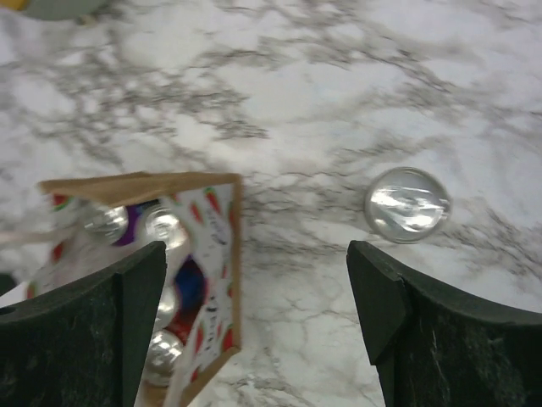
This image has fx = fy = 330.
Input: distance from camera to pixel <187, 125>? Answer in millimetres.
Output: 425
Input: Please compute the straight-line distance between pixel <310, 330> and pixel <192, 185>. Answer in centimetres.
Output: 22.4
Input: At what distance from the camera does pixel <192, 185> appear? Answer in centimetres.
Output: 31.6
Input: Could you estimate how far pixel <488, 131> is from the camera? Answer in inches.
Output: 13.8
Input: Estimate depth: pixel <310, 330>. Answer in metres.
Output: 0.400
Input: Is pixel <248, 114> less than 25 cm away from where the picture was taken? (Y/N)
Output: N
